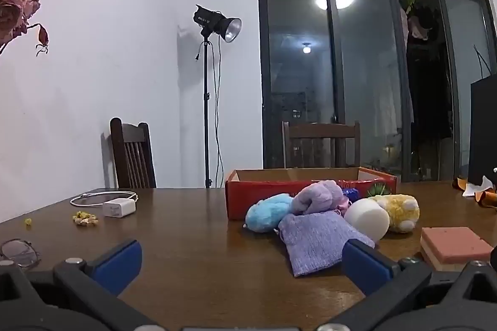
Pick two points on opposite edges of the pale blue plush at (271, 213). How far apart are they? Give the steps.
Real span ≈ 7.5 cm
Edge pixels: (245, 223), (290, 206)
Span in the image = √((290 − 245)² + (223 − 206)²) = 48 px
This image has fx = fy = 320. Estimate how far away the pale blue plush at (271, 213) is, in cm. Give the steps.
Distance from the camera = focal length × real span / span in the image = 320 × 7.5 / 48 = 50.0 cm
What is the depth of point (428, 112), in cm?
234.2
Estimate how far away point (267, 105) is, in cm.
234.8
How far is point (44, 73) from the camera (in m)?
0.659
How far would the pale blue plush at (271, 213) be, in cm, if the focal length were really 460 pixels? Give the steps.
Distance from the camera = focal length × real span / span in the image = 460 × 7.5 / 48 = 71.9 cm
